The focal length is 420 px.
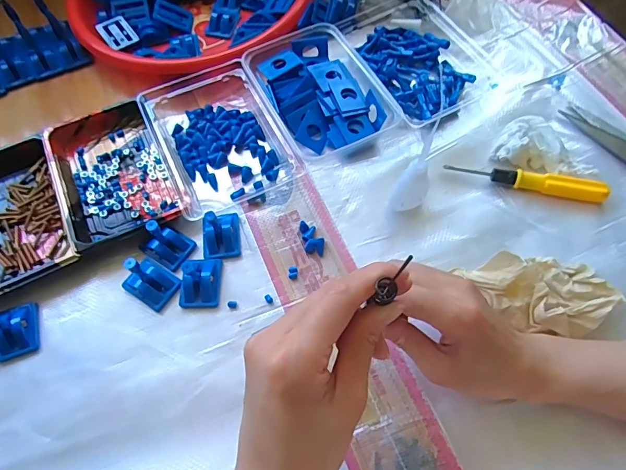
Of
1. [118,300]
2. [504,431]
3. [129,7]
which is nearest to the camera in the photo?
[504,431]

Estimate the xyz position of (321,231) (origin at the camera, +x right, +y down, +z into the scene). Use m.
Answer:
(0.008, -0.003, 0.393)

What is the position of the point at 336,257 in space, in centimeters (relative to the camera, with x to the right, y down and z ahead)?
(2.2, 2.0, 38.0)

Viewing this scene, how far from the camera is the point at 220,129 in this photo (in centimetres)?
44.8

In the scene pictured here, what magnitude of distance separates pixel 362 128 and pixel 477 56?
152 mm

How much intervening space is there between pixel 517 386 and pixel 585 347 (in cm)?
7.6

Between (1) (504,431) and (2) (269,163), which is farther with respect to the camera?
(2) (269,163)

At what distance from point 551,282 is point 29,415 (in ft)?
1.427

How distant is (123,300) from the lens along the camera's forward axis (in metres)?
0.371

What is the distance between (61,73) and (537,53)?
0.571m

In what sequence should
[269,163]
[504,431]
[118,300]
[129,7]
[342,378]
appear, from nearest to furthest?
[342,378]
[504,431]
[118,300]
[269,163]
[129,7]

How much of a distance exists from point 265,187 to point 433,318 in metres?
0.225

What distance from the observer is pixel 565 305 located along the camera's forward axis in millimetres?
335

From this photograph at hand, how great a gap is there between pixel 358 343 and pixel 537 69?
0.422 meters

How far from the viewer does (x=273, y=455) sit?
0.659 feet

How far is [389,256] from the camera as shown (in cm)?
37.7

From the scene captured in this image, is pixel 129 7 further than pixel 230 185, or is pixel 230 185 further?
pixel 129 7

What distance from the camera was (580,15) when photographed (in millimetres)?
507

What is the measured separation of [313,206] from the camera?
0.407m

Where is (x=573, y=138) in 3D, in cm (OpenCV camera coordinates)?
(26.8, -9.9, 43.0)

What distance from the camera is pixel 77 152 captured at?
0.450 meters

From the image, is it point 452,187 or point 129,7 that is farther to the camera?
point 129,7

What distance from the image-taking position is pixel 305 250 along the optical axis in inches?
15.13
